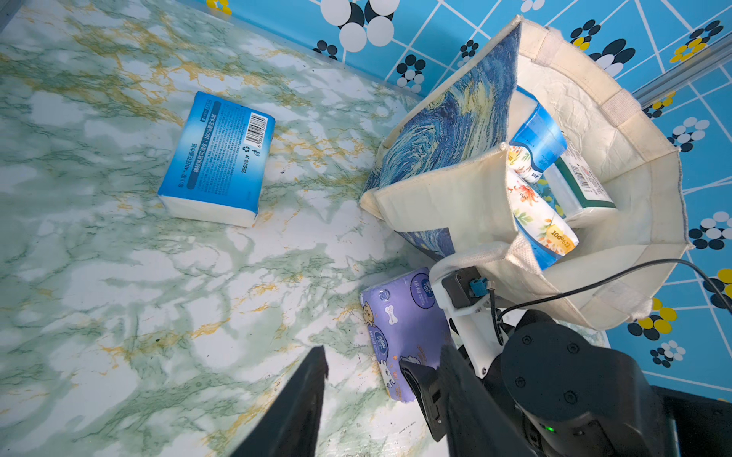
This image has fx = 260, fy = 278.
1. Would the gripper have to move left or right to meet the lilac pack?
To line up with the lilac pack, the gripper must shift right.
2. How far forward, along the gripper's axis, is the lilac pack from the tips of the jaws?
Ignoring sideways offset, the lilac pack is ahead of the fingertips along the gripper's axis by 18.7 cm.
